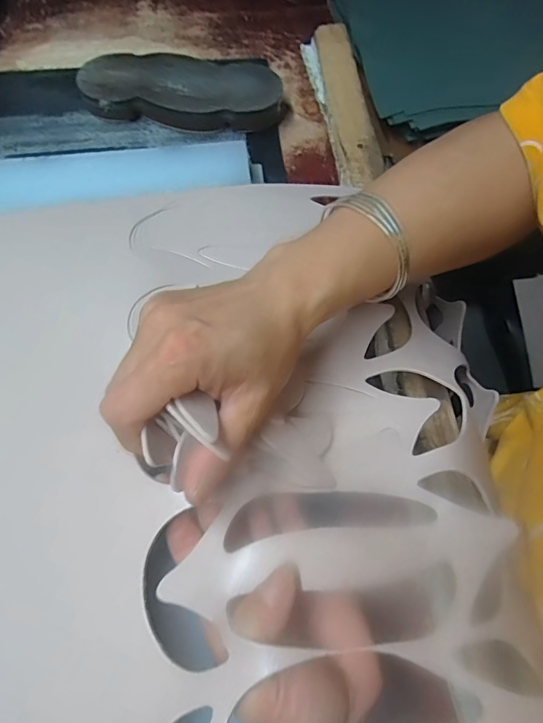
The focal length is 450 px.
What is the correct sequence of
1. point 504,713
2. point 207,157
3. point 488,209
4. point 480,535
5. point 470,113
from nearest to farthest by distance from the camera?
1. point 504,713
2. point 480,535
3. point 488,209
4. point 207,157
5. point 470,113

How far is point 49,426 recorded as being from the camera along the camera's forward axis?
14.78 inches

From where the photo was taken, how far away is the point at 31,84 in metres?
0.474

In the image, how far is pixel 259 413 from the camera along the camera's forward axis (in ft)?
0.688

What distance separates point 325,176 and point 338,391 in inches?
10.09

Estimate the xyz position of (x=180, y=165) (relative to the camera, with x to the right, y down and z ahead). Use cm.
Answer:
(-7.7, -16.5, 38.0)

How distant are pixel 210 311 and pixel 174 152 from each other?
0.789 feet

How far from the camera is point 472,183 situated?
24.2 cm

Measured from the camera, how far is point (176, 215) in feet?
1.138

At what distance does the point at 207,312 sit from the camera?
204 mm

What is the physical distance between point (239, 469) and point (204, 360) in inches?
2.65

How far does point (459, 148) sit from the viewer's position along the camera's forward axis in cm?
24.3

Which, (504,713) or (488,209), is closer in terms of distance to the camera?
(504,713)

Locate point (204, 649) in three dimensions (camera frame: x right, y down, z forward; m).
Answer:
(-0.030, 0.129, 0.202)

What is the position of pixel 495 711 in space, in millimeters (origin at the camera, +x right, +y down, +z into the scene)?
(85, 133, 171)

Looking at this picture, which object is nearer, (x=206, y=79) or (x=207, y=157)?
(x=207, y=157)

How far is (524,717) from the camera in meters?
0.170

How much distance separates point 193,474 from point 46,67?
520 millimetres

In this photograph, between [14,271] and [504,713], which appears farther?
[14,271]

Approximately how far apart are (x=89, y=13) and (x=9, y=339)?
426mm

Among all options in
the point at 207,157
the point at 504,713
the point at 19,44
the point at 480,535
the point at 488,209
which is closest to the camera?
the point at 504,713

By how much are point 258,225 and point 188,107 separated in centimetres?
16.7

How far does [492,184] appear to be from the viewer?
0.789 feet
